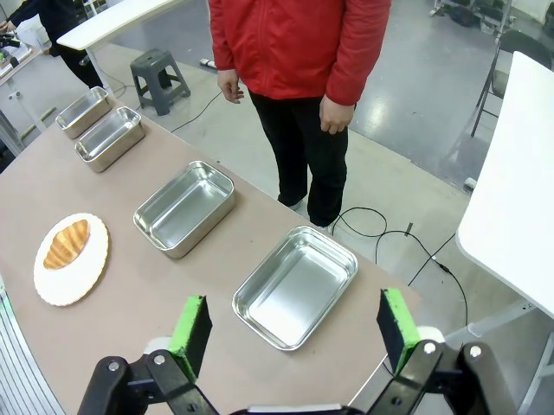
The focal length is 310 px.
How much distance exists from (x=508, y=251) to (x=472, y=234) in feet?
0.298

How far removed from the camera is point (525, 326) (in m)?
1.136

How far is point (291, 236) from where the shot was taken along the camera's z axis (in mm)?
508

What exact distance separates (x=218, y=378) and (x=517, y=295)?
1.547m

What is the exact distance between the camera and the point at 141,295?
526mm

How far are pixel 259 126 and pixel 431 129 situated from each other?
1172mm

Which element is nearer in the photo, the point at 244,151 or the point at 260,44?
the point at 260,44

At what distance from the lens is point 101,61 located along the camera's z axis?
118.91 inches

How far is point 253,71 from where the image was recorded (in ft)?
2.552

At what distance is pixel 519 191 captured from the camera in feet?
1.876

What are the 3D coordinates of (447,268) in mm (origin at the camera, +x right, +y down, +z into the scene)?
(835, 271, 1376)

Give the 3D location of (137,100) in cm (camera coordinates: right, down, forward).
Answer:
(-120.7, -97.1, 238.8)

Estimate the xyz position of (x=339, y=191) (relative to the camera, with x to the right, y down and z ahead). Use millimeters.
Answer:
(262, -94, 1306)

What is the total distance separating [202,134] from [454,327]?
1.896m

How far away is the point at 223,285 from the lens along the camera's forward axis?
52.6 centimetres

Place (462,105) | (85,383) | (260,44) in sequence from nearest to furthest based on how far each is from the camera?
(85,383), (260,44), (462,105)

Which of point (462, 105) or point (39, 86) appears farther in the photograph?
point (39, 86)

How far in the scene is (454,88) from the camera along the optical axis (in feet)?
6.936

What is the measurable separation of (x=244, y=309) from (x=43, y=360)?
450 mm

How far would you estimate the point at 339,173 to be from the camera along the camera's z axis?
3.862 ft

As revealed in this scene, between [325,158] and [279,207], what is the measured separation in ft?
1.716

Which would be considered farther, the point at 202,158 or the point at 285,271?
the point at 202,158

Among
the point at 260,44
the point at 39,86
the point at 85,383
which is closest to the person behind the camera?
the point at 85,383
